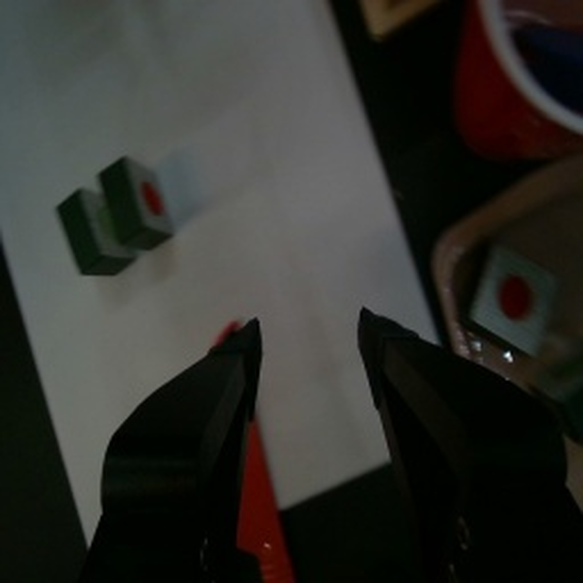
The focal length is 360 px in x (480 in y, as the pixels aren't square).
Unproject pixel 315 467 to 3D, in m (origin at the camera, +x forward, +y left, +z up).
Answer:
(0.228, -0.014, -0.084)

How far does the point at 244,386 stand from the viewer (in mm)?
125

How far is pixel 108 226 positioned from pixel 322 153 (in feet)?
0.46

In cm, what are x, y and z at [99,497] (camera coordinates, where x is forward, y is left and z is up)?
(6.9, 3.8, -3.0)

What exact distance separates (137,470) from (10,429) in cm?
27.0

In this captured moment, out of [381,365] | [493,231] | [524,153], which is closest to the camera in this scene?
[381,365]

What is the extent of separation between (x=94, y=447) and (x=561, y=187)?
12.77 inches

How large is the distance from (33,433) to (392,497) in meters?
0.26

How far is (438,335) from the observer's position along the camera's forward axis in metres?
0.22

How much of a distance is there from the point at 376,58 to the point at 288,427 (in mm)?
183

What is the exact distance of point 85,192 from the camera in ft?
0.72

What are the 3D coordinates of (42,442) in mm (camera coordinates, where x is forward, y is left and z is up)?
(259, 185, -83)

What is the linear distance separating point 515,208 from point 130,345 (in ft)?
0.83

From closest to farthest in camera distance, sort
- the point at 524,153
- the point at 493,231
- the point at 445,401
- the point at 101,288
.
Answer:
1. the point at 445,401
2. the point at 524,153
3. the point at 493,231
4. the point at 101,288

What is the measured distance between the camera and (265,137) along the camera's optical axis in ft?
0.76

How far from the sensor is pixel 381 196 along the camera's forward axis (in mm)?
221

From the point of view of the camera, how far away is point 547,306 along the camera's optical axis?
0.610 feet

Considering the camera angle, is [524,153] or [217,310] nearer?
[524,153]

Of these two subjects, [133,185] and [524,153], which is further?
[133,185]

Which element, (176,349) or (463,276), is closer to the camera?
(463,276)

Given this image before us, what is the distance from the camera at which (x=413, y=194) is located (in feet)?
0.72

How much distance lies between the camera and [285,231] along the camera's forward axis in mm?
230

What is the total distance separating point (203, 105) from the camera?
0.24 m
